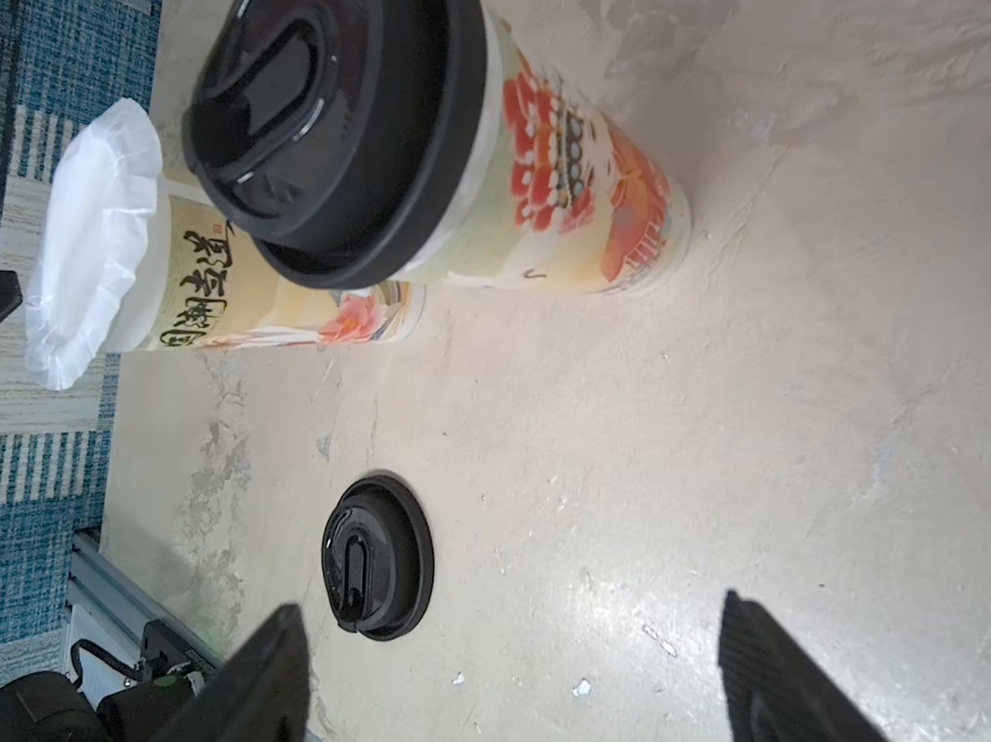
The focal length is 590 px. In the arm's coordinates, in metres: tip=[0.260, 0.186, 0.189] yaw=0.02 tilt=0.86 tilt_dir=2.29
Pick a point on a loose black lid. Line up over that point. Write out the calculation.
Loose black lid: pixel (379, 556)
Spot straight below the gripper: (787, 507)
Error right in the picture ~ -0.222 m
Error up in the picture ~ -0.046 m
Picture right, in the arm's axes = (cos(yaw), sin(yaw)) = (cos(0.02), sin(0.02)) = (1.000, 0.020)
Picture up, in the arm's axes = (-sin(yaw), cos(yaw)) = (-0.020, 1.000)
Move = error right * picture right + error up * picture up = -0.222 * (1.000, 0.020) + (-0.046) * (-0.020, 1.000) = (-0.221, -0.050) m
New position = tip + move = (0.260, 0.186) + (-0.221, -0.050) = (0.039, 0.136) m
Length of the move = sqrt((-0.221)**2 + (-0.050)**2) = 0.227 m
Lined up already (within 0.02 m)? 0.227 >= 0.02, so no
